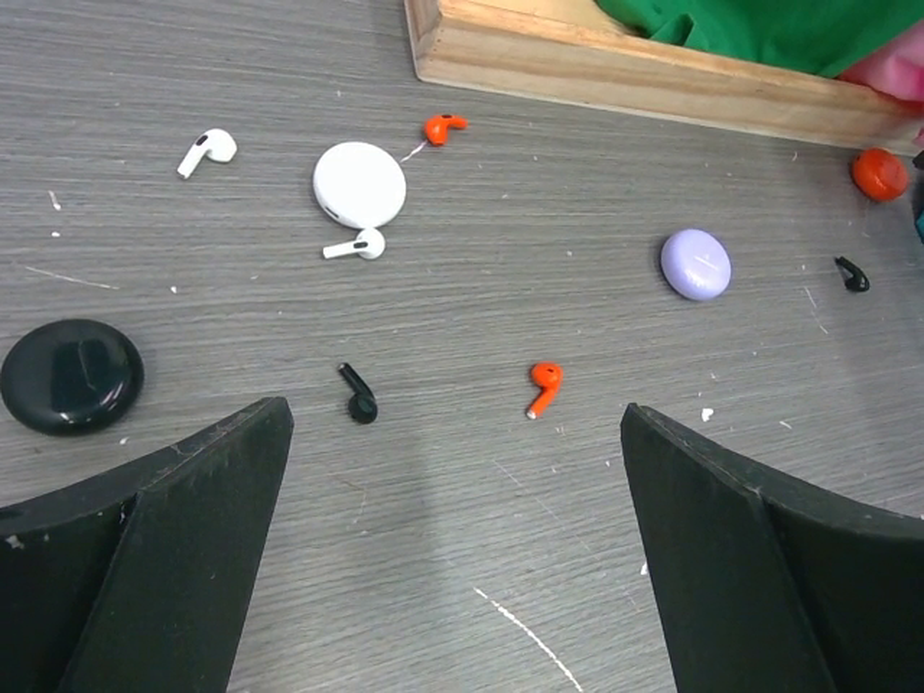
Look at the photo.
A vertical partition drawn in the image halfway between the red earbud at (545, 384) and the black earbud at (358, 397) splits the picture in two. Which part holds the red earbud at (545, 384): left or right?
Right.
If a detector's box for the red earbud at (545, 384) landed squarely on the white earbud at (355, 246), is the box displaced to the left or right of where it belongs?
Left.
